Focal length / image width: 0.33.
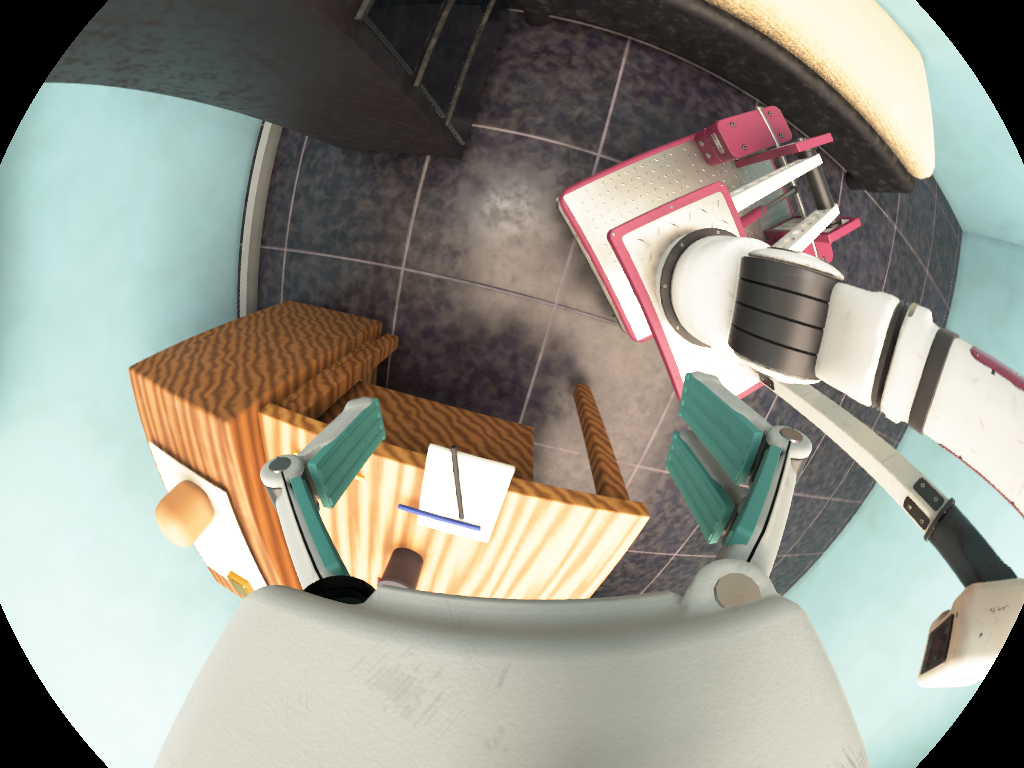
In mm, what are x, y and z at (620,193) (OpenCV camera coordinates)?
(316, -556, 836)

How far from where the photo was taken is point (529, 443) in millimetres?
968

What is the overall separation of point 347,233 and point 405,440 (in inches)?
35.25

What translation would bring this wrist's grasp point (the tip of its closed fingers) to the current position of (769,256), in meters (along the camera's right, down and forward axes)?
(0.213, -0.124, 0.084)

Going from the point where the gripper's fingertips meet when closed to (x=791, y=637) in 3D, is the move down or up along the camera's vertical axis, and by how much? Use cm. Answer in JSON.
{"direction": "down", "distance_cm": 1.6}

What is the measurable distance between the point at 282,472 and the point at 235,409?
0.698 meters

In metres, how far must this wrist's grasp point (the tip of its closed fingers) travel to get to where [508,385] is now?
1.229

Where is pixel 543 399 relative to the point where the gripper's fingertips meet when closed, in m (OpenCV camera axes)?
(0.123, 0.049, 1.244)

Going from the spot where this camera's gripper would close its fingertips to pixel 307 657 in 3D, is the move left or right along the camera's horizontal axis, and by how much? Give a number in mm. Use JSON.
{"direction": "left", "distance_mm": 29}

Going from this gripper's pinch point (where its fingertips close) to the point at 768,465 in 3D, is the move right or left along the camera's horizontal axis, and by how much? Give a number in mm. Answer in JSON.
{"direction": "right", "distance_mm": 53}

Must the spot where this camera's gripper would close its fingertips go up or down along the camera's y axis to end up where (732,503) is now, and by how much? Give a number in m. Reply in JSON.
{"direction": "down", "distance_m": 0.022}

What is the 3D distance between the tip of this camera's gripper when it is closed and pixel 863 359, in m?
0.246

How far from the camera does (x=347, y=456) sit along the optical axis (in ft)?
0.337

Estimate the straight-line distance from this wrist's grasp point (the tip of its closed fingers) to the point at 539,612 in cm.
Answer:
9.4

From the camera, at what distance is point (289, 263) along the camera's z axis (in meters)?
1.189

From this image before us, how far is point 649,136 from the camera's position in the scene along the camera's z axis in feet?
3.057

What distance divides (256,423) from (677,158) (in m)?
1.338

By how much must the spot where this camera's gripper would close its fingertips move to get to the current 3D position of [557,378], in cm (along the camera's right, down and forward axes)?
(17.5, -3.7, 120.4)

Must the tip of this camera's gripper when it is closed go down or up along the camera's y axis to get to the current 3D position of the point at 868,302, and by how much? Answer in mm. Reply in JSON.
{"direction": "up", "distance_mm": 74}

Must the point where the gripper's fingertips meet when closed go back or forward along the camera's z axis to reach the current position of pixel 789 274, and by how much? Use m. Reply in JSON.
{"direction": "forward", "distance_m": 0.066}
